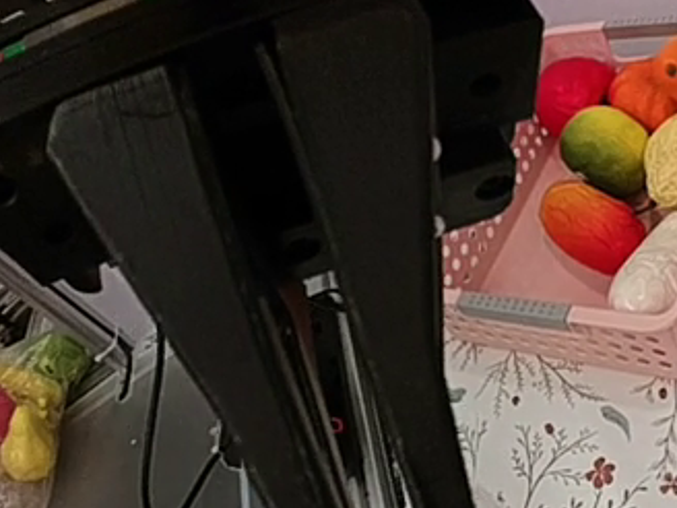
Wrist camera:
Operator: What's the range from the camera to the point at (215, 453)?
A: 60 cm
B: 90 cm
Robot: A
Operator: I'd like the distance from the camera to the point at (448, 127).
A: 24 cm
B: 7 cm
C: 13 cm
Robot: C
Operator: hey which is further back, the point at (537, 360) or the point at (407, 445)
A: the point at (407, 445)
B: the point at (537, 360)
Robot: B
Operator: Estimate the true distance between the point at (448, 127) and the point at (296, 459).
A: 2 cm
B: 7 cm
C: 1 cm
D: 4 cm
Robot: B
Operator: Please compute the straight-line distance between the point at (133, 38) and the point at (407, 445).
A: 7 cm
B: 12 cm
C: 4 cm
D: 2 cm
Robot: A
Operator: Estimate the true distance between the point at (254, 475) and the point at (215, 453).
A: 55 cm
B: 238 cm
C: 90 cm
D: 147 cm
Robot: A
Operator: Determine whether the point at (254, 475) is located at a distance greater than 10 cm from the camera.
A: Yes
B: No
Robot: B
